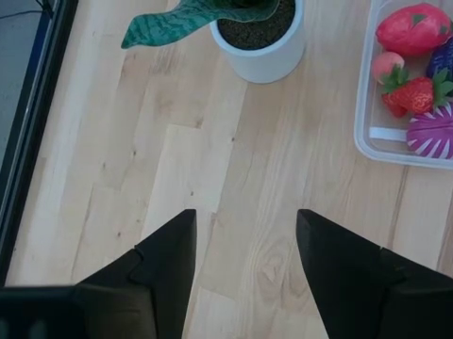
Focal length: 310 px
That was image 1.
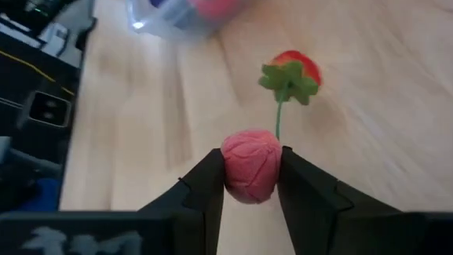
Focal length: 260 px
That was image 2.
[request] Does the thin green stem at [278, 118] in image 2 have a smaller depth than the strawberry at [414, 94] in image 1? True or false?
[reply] True
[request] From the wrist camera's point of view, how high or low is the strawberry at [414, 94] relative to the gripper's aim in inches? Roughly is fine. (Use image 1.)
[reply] 1 inch up
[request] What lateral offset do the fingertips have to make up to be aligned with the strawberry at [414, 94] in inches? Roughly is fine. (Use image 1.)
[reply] 7 inches right
